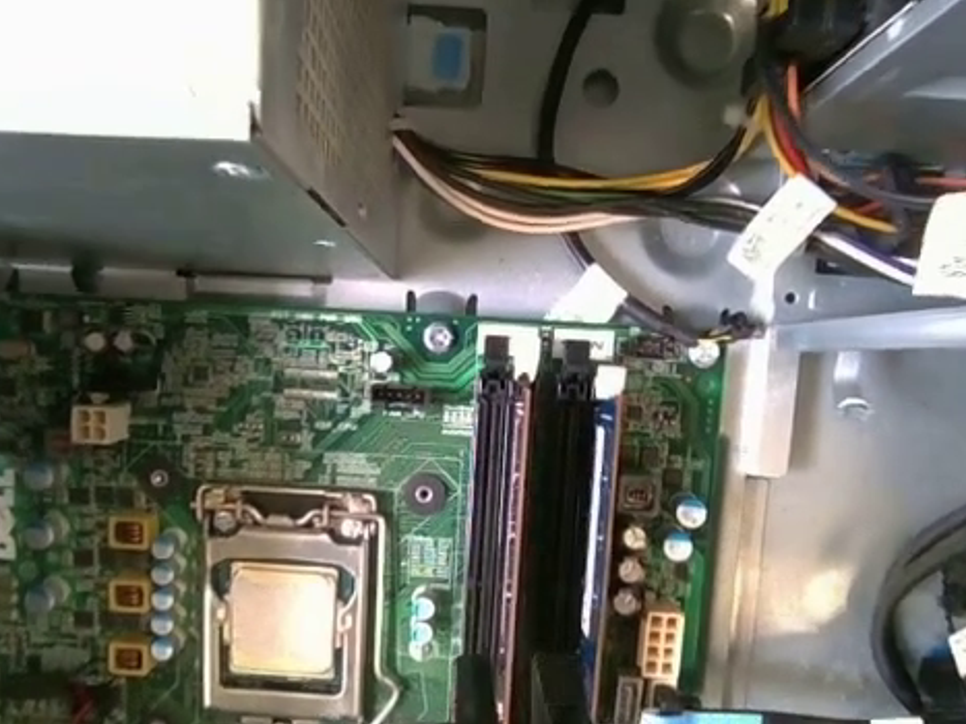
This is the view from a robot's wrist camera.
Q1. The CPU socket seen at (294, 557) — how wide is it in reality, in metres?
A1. approximately 0.050 m

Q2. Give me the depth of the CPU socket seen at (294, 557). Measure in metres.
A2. approximately 0.227 m

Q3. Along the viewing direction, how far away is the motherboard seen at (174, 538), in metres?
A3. approximately 0.229 m

